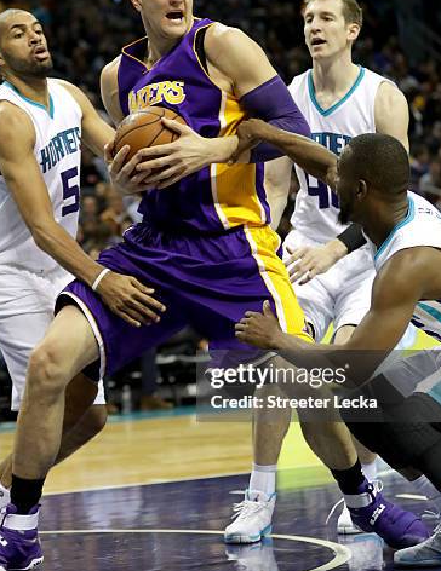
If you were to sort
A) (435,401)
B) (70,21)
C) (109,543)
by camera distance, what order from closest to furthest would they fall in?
(435,401) → (109,543) → (70,21)

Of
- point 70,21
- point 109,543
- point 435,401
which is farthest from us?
point 70,21

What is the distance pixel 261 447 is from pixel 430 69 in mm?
16925

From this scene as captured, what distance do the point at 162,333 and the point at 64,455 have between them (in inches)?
30.0

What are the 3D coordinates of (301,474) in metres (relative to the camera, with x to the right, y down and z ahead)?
(0.44, 1.03, 7.24)

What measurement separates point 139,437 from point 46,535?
4185 millimetres

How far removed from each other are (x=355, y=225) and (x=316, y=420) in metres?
0.86

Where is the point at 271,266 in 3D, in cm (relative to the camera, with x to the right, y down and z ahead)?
(19, -7, 481)

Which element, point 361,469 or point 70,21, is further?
point 70,21

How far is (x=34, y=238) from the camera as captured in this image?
4952 millimetres

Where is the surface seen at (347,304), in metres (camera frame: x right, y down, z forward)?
(0.54, 0.08, 5.61)

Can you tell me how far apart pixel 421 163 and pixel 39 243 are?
12406 mm

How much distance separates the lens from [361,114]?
19.0 feet

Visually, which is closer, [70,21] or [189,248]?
[189,248]

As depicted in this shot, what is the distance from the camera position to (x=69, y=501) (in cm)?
662

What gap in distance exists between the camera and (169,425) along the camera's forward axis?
35.1 feet

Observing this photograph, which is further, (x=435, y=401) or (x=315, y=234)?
(x=315, y=234)

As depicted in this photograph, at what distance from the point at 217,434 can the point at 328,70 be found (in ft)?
15.1

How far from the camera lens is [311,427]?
490cm

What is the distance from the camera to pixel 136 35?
19059mm

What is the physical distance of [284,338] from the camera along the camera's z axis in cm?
418

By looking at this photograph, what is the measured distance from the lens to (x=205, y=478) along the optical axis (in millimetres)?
7277

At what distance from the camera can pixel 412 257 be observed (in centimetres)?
401
